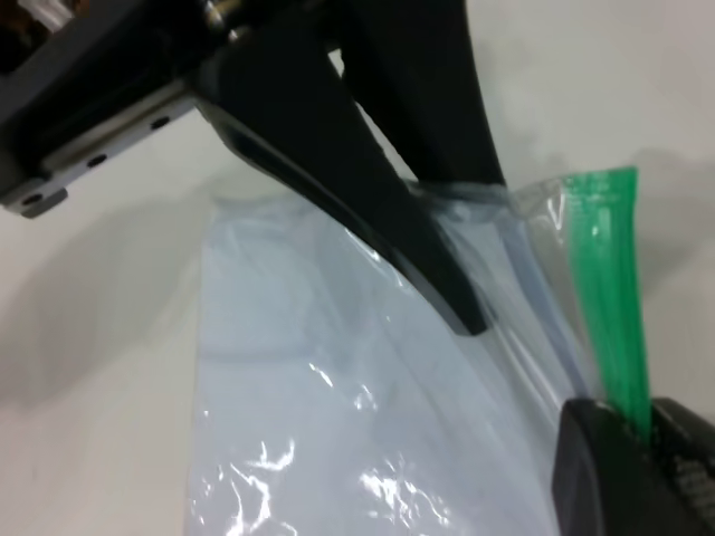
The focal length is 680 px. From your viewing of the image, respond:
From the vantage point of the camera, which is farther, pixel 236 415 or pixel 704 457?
pixel 236 415

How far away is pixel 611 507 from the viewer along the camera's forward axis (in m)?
0.10

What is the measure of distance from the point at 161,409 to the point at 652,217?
0.24m

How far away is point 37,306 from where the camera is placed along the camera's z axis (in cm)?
42.5

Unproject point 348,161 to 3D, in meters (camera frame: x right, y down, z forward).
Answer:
(-0.001, -0.023, 0.138)

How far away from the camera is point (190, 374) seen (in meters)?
0.34

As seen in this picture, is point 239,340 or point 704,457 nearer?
point 704,457

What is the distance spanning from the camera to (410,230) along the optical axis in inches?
5.79

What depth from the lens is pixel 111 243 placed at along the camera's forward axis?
1.364 ft

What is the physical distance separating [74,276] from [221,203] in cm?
11.5

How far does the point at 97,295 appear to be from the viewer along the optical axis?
1.318 feet

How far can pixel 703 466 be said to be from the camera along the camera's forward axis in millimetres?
101

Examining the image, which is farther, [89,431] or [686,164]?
[89,431]

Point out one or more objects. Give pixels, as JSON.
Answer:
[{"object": "green strip", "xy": [610, 290]}]

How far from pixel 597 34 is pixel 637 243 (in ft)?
0.35

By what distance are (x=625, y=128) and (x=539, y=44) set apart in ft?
0.22

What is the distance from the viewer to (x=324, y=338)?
0.30 m

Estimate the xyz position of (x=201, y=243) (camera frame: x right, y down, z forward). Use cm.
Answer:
(-8.3, -1.6, 37.6)
